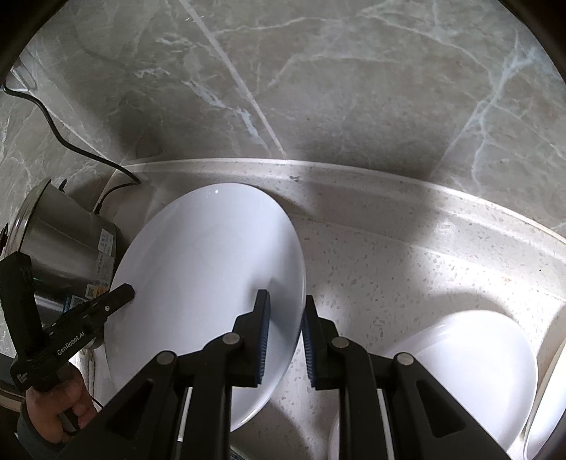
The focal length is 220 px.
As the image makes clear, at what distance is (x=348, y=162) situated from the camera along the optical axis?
0.496 ft

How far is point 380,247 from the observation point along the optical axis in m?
0.171

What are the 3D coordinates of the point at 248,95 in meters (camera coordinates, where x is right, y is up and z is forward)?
(-0.023, 0.103, 0.123)

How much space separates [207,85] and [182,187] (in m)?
0.190

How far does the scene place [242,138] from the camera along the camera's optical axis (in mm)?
175

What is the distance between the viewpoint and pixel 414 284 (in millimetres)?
148

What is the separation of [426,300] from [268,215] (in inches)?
5.44

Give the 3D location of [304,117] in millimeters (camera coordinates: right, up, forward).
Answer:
(14, 85, 127)

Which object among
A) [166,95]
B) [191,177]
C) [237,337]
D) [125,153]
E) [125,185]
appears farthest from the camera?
[125,185]

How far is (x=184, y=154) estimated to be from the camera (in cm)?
24.1

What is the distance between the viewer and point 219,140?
0.620 feet

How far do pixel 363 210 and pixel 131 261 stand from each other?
8.79 inches

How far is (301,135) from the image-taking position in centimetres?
14.5

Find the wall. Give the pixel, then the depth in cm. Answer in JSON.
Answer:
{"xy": [353, 88], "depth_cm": 9.1}

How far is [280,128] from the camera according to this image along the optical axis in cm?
14.6

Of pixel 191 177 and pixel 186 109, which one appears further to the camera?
pixel 191 177

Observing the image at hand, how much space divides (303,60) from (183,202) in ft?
0.492
